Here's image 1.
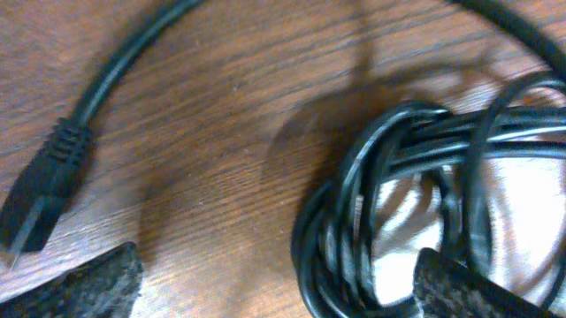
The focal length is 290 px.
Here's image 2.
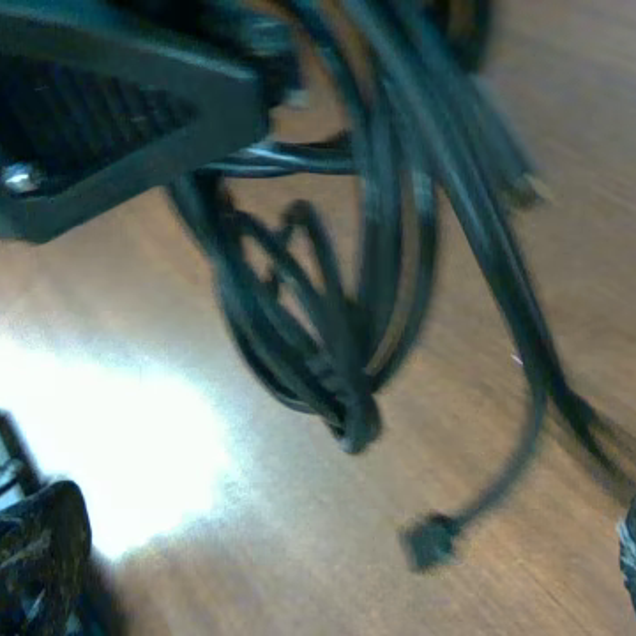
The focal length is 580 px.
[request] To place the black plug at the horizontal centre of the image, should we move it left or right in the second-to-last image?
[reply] Right.
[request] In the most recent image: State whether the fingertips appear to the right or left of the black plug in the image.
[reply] Left.
